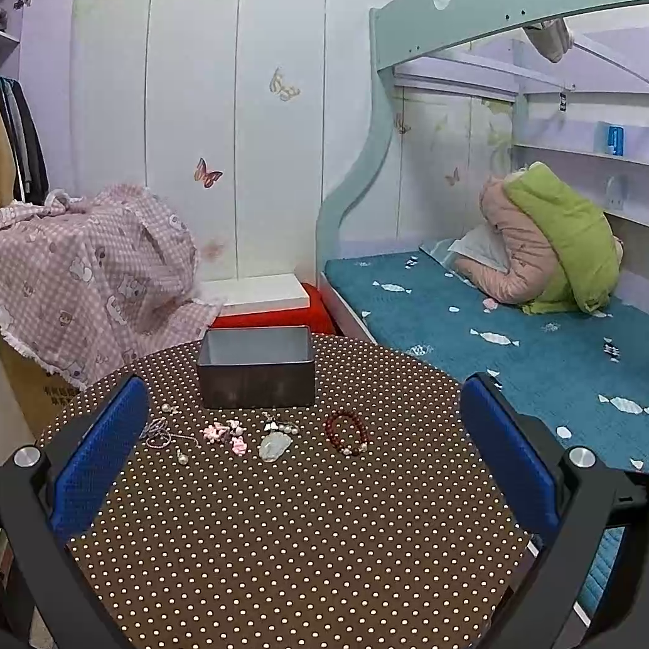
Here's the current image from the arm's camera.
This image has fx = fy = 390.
Please report the distance between the lens and the jewelry seen at (238, 445). Reply in plain English.

Around 39.2 cm.

Tell me how wide the box seen at (256, 367) is. Reply in plain English.

That'd be about 14.1 cm.

If you stretched a string from the bed seen at (587, 381) straight to the table seen at (292, 538), how long would it be? Reply in plain English.

I'd say 99.6 cm.

Of the table seen at (292, 538) and the bed seen at (587, 381), which sits deeper in the scene? Reply in plain English.

The bed is the farther one.

